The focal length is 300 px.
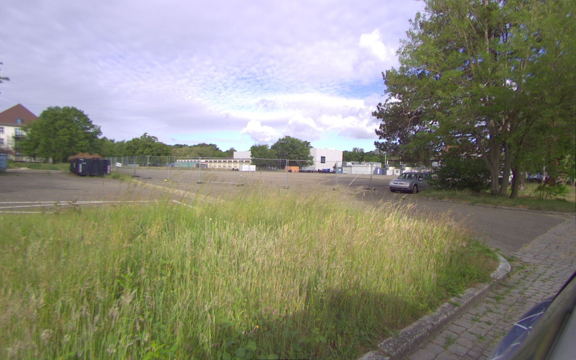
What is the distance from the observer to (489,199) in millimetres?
14507

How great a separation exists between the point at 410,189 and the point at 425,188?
3.03 feet

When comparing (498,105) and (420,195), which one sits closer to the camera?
(498,105)

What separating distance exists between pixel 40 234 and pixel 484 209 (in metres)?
14.5

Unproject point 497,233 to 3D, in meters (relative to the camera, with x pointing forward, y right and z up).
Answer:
(7.62, 5.47, -1.40)

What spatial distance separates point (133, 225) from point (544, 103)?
15.1m

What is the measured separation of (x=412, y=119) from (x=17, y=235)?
27.1 meters

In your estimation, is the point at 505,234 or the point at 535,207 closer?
the point at 505,234

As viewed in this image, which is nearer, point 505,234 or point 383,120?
point 505,234

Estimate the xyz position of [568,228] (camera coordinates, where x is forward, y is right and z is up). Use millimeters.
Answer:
(8915, 8517, -1486)

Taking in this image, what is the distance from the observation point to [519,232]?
25.8ft

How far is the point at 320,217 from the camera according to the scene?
572cm

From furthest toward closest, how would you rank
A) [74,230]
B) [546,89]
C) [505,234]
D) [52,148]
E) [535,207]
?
1. [52,148]
2. [535,207]
3. [546,89]
4. [505,234]
5. [74,230]

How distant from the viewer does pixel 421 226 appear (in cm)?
640

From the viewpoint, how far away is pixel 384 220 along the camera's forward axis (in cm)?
640

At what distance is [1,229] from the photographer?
380cm

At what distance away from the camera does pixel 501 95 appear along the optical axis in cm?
1363

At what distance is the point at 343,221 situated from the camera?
6427mm

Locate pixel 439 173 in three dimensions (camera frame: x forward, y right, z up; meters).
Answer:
(19.18, 9.98, 0.21)

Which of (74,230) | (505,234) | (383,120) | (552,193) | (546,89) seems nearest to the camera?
(74,230)

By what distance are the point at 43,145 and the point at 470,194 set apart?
77069 mm

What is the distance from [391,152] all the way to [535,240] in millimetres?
17617

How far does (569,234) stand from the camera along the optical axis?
806cm
